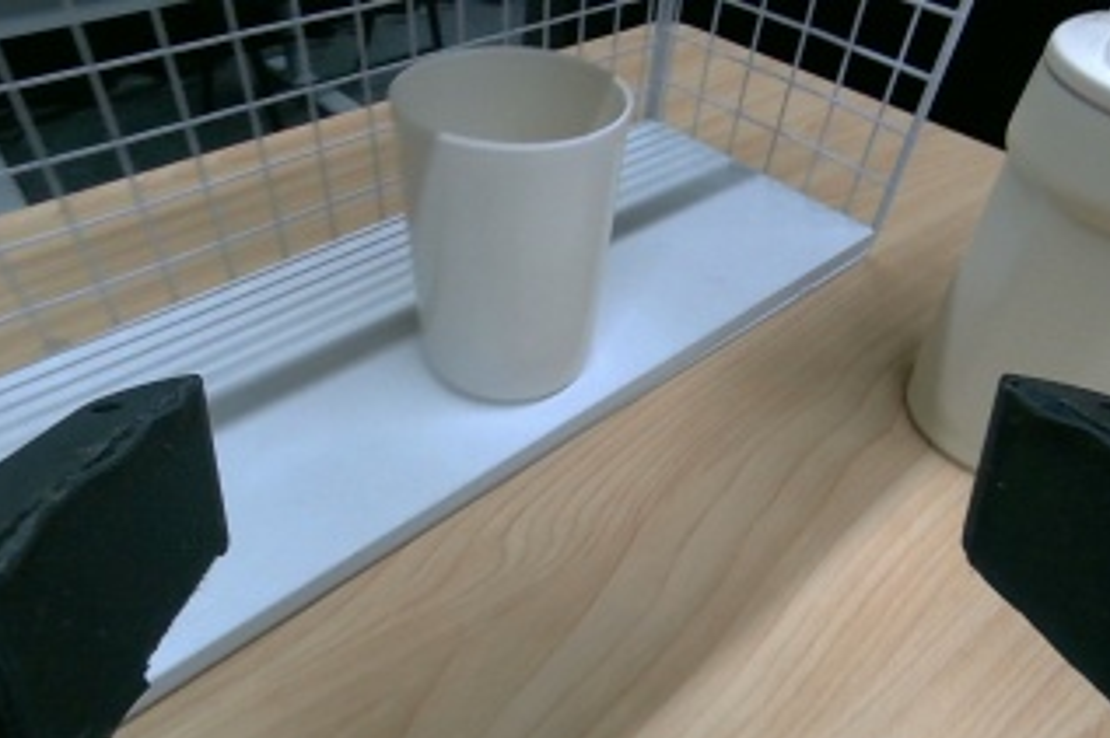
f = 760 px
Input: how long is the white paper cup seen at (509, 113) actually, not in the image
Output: 11.7 cm
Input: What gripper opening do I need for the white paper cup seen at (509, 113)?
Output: 6.2 cm
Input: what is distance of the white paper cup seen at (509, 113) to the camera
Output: 26.0 cm
